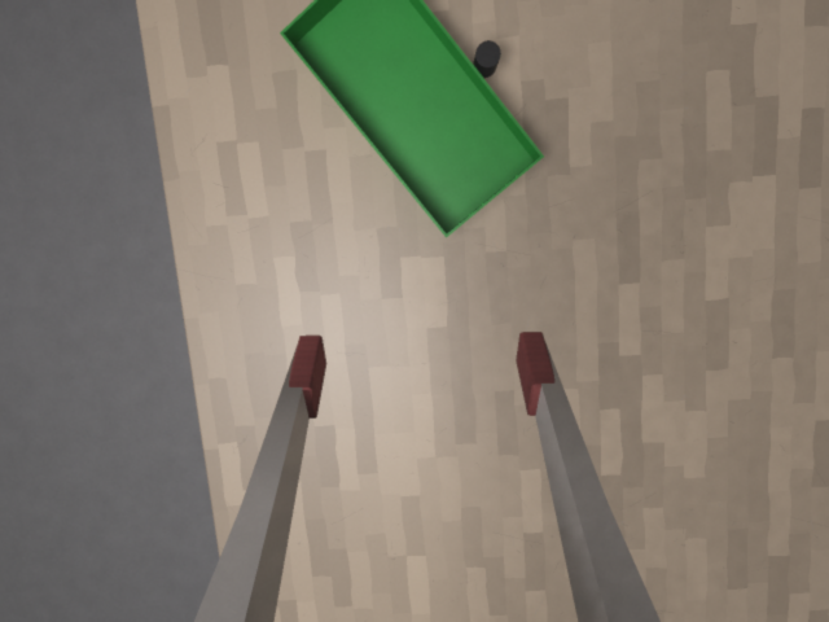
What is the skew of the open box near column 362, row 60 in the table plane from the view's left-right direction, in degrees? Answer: about 50 deg
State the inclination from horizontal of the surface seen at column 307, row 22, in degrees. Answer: about 89 deg
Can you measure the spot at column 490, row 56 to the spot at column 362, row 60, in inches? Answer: about 4.1 inches
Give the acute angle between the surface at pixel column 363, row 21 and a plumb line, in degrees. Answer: about 90 deg
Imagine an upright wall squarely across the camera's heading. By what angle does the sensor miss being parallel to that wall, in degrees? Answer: about 81 deg
